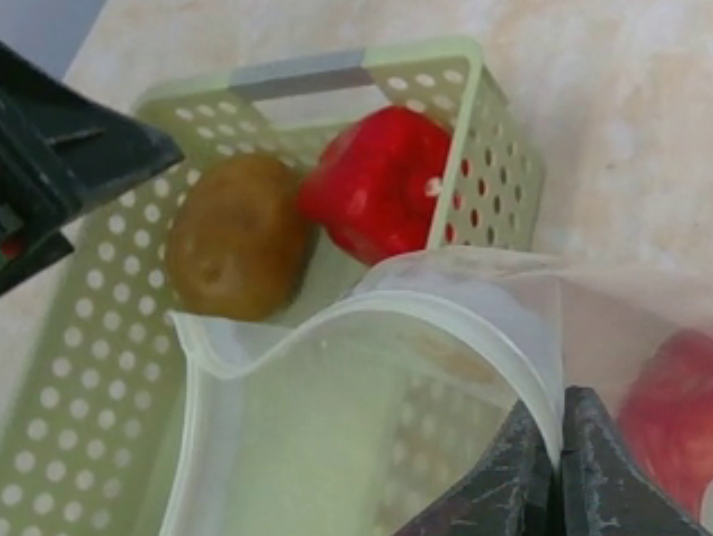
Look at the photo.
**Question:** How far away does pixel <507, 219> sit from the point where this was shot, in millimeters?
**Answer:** 435 mm

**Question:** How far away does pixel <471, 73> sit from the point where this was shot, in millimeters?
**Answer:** 410 mm

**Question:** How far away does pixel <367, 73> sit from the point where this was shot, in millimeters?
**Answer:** 450 mm

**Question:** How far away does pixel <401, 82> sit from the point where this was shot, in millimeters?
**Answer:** 447 mm

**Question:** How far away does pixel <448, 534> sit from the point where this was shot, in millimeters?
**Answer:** 90 mm

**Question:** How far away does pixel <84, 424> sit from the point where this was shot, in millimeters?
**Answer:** 519 mm

